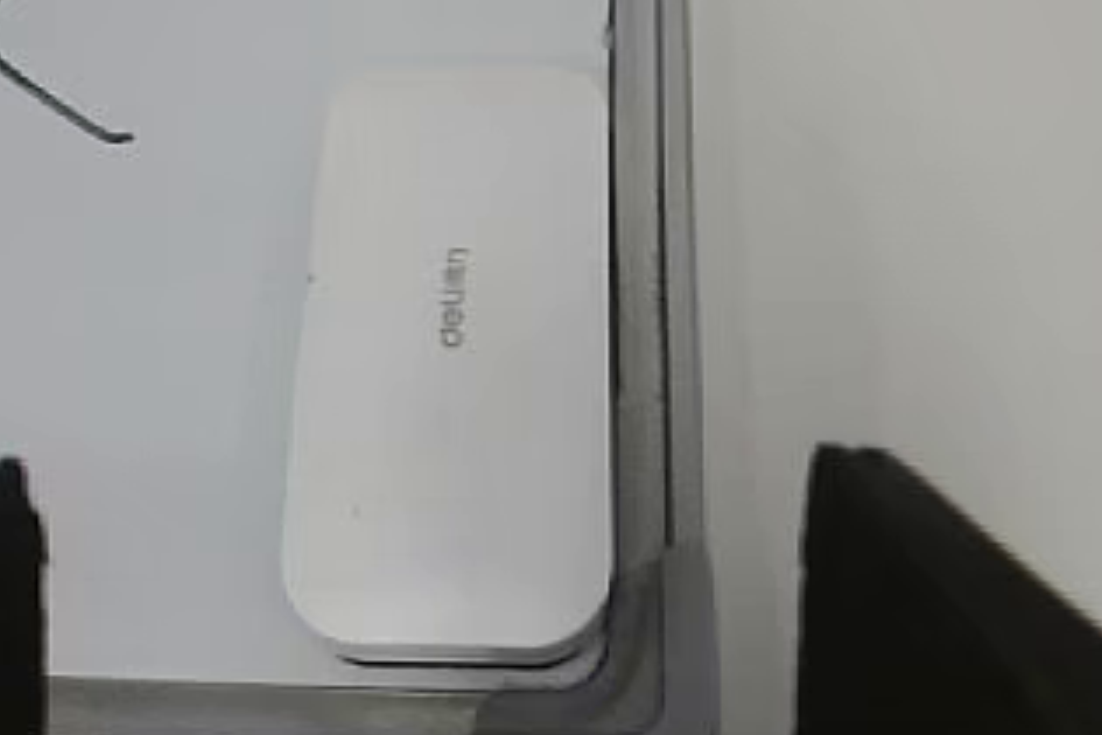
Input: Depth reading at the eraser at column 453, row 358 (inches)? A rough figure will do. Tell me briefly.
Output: 14 inches.
